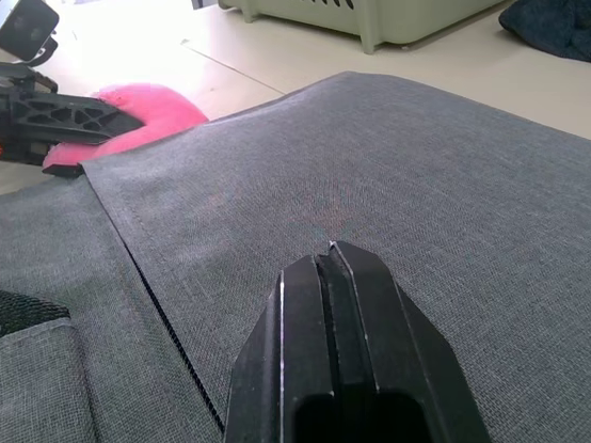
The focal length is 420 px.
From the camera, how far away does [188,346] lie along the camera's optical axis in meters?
0.098

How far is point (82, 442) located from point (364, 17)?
1.310 feet

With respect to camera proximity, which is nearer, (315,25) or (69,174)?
(69,174)

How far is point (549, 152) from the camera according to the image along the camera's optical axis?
0.537 feet

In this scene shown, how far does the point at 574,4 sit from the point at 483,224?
0.335 meters

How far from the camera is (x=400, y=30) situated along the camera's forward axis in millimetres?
389

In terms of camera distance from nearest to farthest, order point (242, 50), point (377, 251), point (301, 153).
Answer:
1. point (377, 251)
2. point (301, 153)
3. point (242, 50)

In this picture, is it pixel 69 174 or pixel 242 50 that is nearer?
pixel 69 174

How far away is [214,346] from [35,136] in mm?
213

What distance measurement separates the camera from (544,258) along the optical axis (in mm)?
115

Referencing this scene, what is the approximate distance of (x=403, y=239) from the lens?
12.4 centimetres

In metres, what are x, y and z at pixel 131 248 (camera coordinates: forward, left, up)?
(0.133, 0.053, -0.009)

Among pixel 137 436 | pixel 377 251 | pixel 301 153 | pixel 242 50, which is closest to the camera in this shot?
pixel 137 436

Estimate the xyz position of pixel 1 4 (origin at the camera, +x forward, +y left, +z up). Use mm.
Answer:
(242, 174, 128)

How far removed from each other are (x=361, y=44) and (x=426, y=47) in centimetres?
6.3

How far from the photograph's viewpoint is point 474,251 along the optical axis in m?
0.118

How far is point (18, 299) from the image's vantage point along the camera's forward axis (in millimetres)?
108

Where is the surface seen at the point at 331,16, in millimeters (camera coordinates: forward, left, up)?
(439, -37, 214)

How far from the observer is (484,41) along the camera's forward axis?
37.7 cm

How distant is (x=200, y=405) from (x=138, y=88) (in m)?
0.239

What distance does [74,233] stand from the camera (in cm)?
15.2

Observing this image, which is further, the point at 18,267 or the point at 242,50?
the point at 242,50
